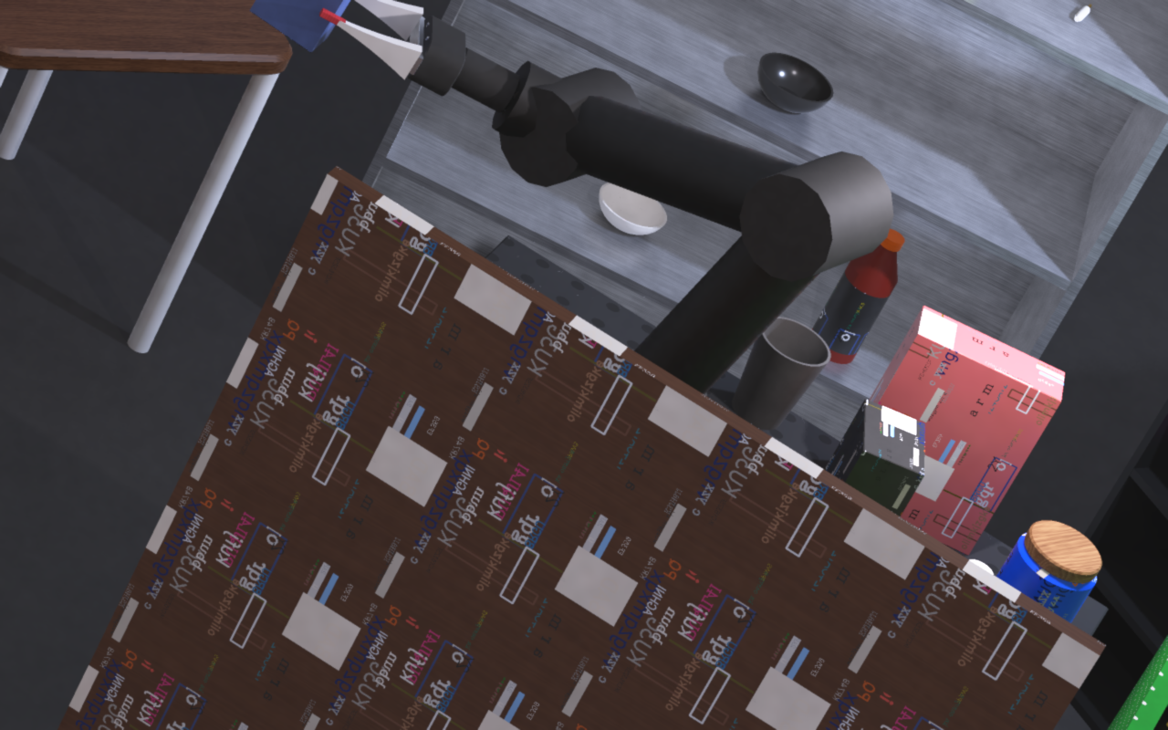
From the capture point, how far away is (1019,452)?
191.69 inches

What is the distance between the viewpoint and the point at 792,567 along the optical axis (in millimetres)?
4026

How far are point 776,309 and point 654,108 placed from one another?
1646mm

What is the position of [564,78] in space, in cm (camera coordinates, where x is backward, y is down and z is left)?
(-484.2, -28.8, 2.0)

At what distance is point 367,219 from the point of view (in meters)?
4.044

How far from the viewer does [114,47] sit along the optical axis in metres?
5.512

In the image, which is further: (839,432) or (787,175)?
(839,432)

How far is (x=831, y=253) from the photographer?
445.3 cm

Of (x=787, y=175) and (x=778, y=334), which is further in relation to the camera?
(x=778, y=334)

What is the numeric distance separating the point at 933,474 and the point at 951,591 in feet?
3.022

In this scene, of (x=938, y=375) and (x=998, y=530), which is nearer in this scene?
(x=938, y=375)

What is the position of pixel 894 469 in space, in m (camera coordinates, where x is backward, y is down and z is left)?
(-4.679, 0.102, -0.302)

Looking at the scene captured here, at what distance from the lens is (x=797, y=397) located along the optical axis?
494.6 centimetres

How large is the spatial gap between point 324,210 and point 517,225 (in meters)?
1.895

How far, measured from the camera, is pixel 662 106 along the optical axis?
616.5cm

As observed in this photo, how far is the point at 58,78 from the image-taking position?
632.0cm

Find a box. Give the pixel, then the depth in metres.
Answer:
[966, 421], 4.860 metres

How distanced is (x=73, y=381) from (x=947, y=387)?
1.357 metres
